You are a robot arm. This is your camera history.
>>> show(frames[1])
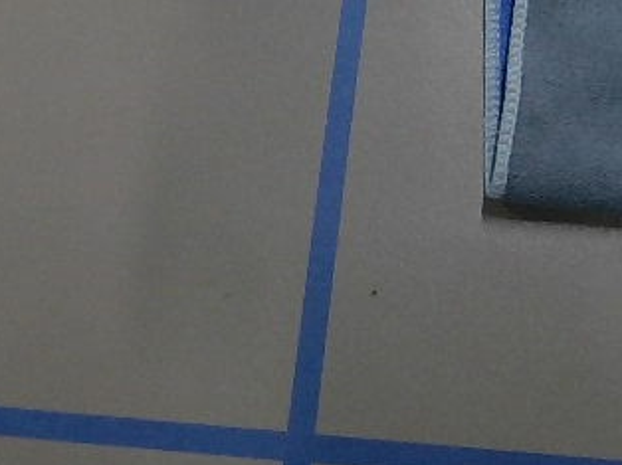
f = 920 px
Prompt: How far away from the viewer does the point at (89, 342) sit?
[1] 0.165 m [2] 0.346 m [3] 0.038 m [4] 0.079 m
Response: 2

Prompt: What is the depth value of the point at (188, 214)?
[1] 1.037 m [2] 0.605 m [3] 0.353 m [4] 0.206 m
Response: 3

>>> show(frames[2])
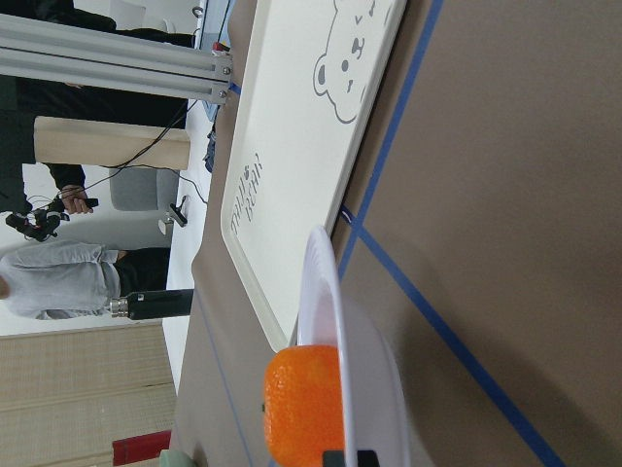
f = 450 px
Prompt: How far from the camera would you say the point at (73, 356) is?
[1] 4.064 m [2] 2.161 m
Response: 2

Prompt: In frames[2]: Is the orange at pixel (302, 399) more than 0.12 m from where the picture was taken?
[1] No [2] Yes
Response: 2

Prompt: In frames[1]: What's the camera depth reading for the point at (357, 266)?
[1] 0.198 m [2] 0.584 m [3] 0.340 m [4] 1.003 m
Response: 3

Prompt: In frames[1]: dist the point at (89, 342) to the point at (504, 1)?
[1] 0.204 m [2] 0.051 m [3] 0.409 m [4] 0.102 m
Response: 1

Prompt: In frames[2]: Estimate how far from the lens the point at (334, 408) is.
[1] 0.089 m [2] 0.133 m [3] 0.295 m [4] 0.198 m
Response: 4

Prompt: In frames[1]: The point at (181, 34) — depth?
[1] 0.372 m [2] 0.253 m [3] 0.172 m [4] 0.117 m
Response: 1

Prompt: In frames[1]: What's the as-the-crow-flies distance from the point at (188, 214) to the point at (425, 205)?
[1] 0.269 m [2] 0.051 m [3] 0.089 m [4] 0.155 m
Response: 3

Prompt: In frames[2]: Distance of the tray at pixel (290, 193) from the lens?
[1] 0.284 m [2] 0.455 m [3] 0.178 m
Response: 2

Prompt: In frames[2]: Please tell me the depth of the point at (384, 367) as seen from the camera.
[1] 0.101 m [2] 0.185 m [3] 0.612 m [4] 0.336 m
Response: 2

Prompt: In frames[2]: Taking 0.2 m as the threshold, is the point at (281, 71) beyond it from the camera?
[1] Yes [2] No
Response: 1

